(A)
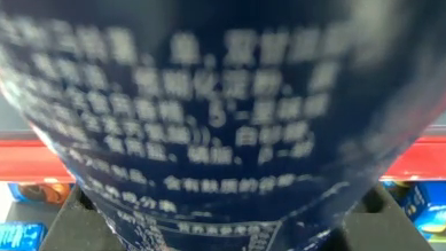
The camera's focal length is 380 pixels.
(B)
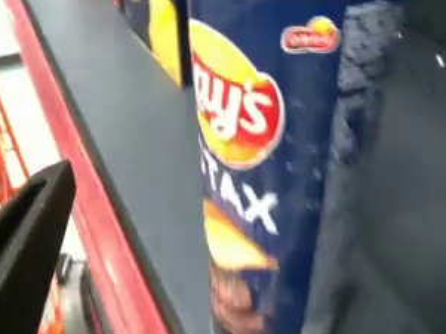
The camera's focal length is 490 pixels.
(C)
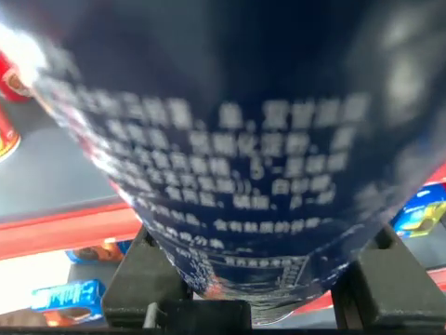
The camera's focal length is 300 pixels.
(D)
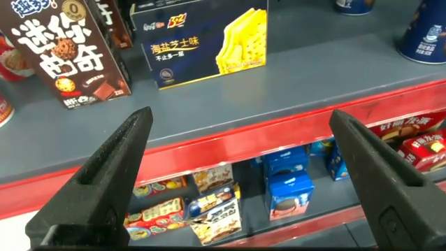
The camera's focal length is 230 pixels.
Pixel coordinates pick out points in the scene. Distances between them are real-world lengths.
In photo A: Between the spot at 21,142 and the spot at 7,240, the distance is 35 centimeters.
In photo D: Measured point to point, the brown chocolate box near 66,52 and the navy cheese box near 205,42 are 16 centimeters apart.
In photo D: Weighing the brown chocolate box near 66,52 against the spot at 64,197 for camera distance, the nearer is the spot at 64,197.
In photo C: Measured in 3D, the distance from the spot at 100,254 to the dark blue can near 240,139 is 73 centimeters.
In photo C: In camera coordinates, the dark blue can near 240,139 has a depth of 4 centimeters.
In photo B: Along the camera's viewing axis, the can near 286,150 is 17 centimeters out.
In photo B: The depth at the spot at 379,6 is 14 centimeters.
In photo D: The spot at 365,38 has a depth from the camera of 36 centimeters.
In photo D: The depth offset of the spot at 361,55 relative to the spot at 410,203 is 26 centimeters.
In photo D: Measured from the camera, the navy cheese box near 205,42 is 29 centimeters away.
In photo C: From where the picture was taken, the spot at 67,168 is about 32 centimeters away.
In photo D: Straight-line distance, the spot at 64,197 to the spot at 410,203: 11 centimeters.
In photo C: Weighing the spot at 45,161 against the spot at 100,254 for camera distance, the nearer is the spot at 45,161.
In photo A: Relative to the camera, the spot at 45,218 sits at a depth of 67 centimeters.
